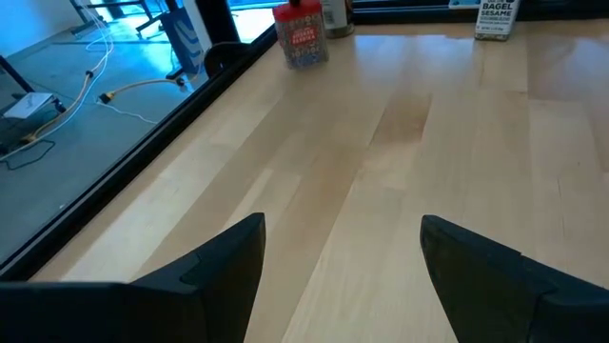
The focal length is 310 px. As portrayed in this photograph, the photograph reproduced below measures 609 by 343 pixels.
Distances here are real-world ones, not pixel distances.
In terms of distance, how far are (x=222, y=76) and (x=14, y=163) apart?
2.610 meters

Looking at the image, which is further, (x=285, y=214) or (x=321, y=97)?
(x=321, y=97)

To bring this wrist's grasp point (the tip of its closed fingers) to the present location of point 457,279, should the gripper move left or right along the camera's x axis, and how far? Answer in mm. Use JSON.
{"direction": "right", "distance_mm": 30}

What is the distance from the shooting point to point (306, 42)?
44.0 centimetres

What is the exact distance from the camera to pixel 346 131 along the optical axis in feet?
1.106

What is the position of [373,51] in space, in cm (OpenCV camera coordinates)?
(9.9, -18.3, 45.9)

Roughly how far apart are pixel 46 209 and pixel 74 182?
0.693ft

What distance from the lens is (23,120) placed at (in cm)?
238.3

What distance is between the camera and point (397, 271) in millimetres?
218

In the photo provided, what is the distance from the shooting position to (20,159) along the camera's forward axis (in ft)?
7.198

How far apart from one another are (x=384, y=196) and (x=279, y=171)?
10.8cm

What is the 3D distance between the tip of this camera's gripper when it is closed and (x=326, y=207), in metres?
0.160

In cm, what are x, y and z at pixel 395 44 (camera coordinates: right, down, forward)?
(13.3, -19.7, 46.3)

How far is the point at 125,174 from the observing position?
342mm

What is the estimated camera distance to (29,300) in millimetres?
36

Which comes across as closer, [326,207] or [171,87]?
[326,207]

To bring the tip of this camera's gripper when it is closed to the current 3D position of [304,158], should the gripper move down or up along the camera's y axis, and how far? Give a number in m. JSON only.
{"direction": "up", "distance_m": 0.036}

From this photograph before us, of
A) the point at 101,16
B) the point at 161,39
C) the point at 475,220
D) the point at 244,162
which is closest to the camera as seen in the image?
the point at 475,220

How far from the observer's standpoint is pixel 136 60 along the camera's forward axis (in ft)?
10.473

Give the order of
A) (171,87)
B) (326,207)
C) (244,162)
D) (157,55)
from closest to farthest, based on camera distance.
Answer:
(326,207), (244,162), (171,87), (157,55)

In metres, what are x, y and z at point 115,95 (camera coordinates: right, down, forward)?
(-1.681, -0.693, 2.678)

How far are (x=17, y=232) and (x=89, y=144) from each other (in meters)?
0.738

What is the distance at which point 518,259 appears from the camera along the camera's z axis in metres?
0.071

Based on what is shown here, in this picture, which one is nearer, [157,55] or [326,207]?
[326,207]

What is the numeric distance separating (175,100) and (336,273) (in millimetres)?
2530

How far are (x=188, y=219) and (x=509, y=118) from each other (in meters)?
0.329

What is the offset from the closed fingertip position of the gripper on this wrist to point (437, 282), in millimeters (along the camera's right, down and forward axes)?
(29, 14, -16)
